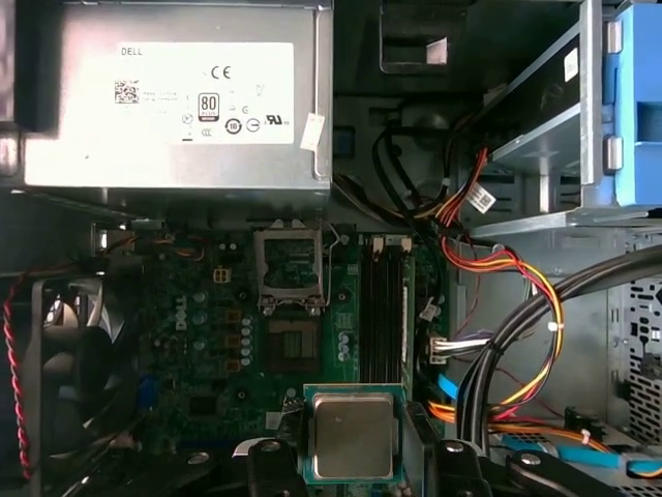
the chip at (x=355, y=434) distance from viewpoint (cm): 15.1
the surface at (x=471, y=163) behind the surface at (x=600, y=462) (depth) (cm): 6.3
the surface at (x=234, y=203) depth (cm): 22.3
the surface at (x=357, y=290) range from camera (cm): 31.3
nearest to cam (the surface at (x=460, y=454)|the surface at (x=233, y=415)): surface at (x=460, y=454)
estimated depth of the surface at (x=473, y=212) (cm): 32.0
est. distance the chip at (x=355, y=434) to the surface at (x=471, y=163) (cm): 24.0
